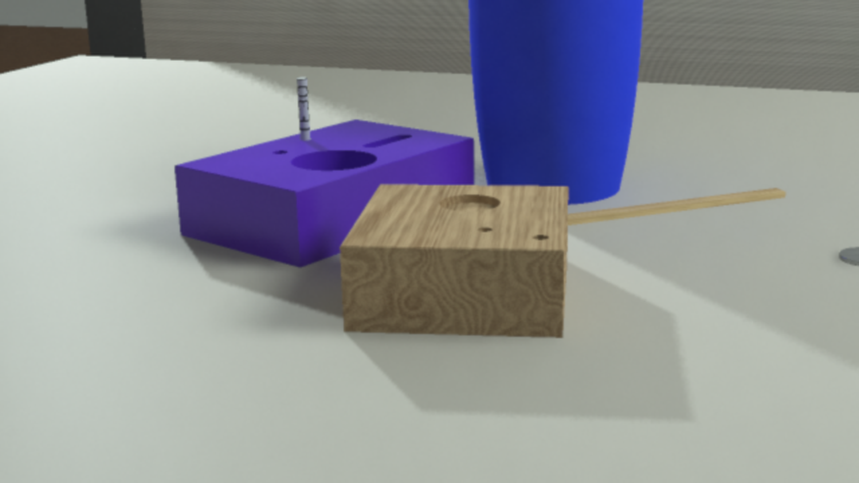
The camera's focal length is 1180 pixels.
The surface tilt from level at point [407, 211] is 0 deg.
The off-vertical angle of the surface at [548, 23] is 1 deg.
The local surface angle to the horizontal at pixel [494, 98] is 86 deg.
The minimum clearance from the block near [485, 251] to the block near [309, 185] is 21 mm.
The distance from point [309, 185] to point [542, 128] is 137 mm.
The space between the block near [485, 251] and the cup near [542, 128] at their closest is 85 mm.
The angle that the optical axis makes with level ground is 18 deg.
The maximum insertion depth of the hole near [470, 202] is 4 mm.
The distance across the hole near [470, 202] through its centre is 26 mm.
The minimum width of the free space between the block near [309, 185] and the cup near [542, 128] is 11 mm.
